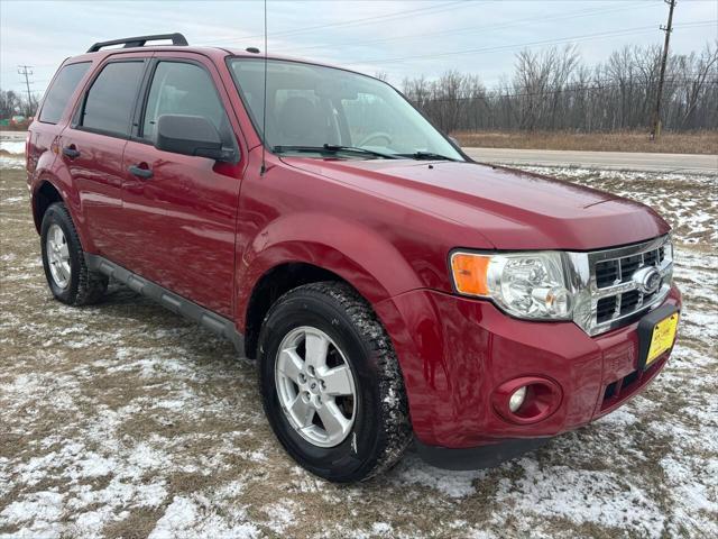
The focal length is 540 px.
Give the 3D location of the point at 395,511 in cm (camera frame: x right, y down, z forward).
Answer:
(14, 94, 210)

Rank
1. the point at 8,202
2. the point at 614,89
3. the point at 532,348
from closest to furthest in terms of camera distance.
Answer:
the point at 532,348
the point at 8,202
the point at 614,89

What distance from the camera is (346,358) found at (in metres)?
2.05

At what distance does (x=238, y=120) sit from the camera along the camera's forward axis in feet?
8.61

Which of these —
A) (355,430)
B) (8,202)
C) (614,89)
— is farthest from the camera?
(614,89)

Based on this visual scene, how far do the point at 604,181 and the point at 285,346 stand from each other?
456 inches

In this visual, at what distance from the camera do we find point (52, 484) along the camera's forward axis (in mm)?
2178

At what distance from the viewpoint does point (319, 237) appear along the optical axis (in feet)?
6.94

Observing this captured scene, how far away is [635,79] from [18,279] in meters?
50.1

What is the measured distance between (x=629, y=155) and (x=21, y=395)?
830 inches

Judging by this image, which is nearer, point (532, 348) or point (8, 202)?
point (532, 348)

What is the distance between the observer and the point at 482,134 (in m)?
43.2

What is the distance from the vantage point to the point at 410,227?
1.88 meters

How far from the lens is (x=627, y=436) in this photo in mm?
2707

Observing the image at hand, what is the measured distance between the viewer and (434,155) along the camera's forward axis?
123 inches

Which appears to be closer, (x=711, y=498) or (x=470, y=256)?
(x=470, y=256)

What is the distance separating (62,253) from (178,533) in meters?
3.06

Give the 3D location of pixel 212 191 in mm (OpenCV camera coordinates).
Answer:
(-720, -383, 2666)

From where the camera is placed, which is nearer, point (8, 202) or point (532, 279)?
point (532, 279)

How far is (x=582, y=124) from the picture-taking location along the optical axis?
46438 mm

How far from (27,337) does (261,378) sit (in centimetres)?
220

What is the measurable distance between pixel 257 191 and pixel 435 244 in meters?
0.99

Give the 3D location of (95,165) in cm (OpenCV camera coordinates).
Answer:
(-174, -69, 359)
